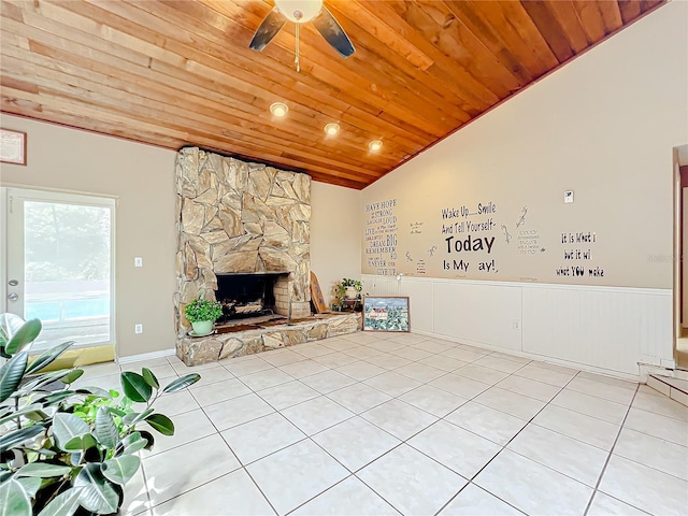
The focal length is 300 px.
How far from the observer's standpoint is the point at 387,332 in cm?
498

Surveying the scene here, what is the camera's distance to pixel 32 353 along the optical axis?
3.02 metres

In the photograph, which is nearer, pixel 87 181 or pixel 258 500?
pixel 258 500

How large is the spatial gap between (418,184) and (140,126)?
12.7ft

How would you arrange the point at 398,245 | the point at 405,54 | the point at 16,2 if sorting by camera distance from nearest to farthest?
the point at 16,2, the point at 405,54, the point at 398,245

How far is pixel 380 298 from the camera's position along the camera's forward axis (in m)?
5.13

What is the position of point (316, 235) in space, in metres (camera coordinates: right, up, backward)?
(-0.49, 0.39, -5.38)

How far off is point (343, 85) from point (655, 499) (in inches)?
153

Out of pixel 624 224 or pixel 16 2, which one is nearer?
pixel 16 2

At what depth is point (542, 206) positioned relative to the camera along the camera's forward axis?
3.61 meters

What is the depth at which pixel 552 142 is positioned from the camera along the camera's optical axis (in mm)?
3541

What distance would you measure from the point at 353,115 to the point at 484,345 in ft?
11.5

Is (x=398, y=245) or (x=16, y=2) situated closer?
(x=16, y=2)

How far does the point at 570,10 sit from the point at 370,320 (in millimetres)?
4408

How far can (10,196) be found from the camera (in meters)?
3.00

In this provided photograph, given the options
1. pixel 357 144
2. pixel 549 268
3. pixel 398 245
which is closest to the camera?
pixel 549 268

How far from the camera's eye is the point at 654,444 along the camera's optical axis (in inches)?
78.6

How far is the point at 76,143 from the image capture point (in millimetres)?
3289

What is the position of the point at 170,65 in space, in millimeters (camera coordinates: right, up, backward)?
(-1551, 1724, -2686)

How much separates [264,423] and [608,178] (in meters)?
4.06

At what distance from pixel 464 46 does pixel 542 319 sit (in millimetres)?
3116

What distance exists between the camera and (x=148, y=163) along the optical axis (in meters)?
3.73

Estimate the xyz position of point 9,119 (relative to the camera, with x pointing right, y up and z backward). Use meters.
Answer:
(-3.29, 1.36, -2.96)
